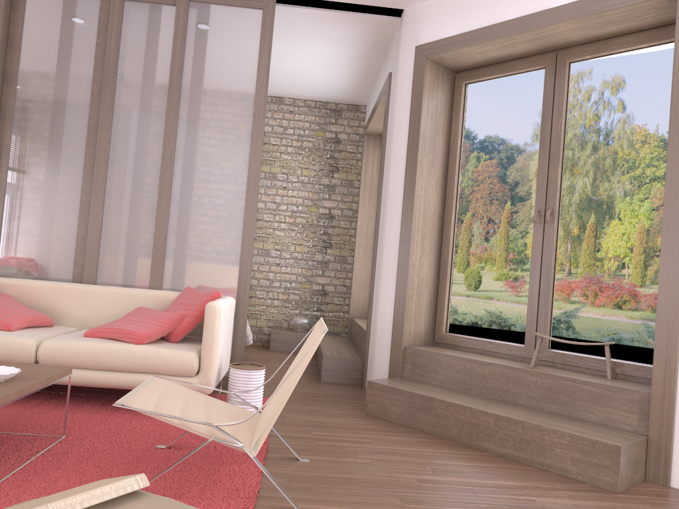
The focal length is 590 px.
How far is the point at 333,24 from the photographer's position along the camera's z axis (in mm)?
5319

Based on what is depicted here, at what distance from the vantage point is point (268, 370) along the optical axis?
5.77m

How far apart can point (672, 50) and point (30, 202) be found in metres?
4.81

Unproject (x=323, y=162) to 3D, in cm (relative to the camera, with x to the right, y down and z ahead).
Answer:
(-20, -121, 768)

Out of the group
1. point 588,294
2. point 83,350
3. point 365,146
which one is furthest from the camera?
point 365,146

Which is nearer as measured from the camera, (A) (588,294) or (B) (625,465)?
(B) (625,465)

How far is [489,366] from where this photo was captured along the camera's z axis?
13.3 ft

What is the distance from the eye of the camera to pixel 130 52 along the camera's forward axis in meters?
4.81

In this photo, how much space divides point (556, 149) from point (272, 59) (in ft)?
11.1

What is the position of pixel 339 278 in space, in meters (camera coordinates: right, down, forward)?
(0.00, 0.31, 7.65)

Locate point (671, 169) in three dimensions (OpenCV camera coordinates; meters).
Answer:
(1.86, -0.48, 3.30)

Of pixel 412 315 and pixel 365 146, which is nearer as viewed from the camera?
pixel 412 315

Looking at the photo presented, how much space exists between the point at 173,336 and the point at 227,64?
2.28 m

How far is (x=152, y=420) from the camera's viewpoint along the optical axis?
3.55 meters

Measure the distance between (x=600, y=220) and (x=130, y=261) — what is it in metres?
3.56

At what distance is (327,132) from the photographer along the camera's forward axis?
770 cm

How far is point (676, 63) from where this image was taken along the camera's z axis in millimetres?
3325

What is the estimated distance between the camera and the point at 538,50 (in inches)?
170

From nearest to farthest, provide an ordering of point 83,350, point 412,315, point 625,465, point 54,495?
point 54,495, point 625,465, point 83,350, point 412,315

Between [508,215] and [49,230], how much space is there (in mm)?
3652

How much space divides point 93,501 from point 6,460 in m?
1.62

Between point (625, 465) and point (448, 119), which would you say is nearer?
point (625, 465)

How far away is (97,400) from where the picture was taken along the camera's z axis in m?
3.92
